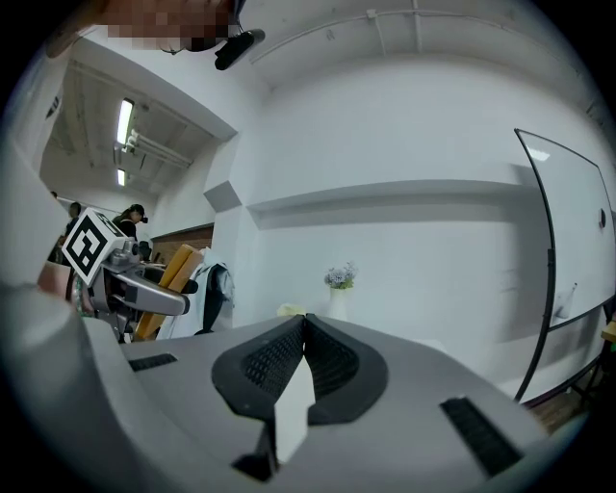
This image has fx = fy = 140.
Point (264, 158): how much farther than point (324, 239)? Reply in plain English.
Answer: 0.141 m more distance.
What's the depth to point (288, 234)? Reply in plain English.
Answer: Looks like 0.997 m.
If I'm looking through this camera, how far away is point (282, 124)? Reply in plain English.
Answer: Approximately 1.003 m.
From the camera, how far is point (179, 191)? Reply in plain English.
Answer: Looks like 2.145 m.
